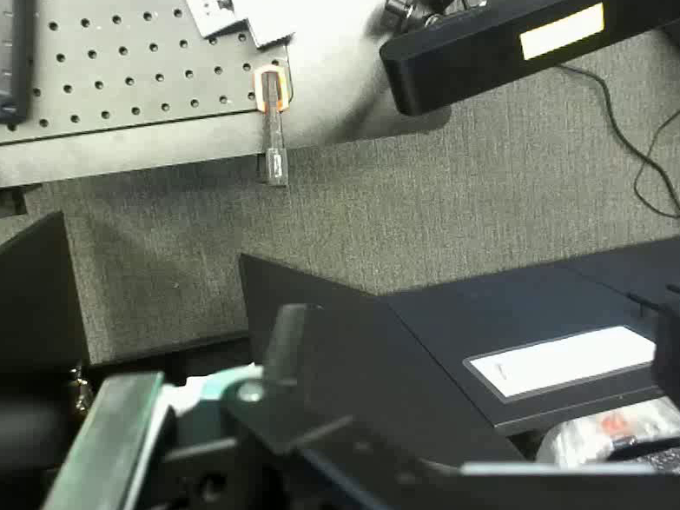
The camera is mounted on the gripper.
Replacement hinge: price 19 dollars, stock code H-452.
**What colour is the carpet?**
Grey

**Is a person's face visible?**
No

**Camera distance of the point at (54, 451)? Roughly is fine.**
It's 1004 mm away.

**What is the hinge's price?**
19 dollars

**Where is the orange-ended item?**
It is on the table, sticking out over the edge.

**the point at (292, 40) further from lens than the door located at (373, 374)
(Y/N)**
N

**please estimate depth for the point at (29, 99)
Roughly is fine.**
Approximately 565 mm.

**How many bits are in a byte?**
Eight

**Find the depth of the point at (393, 324). Roughly is fine.**
1178 mm from the camera.

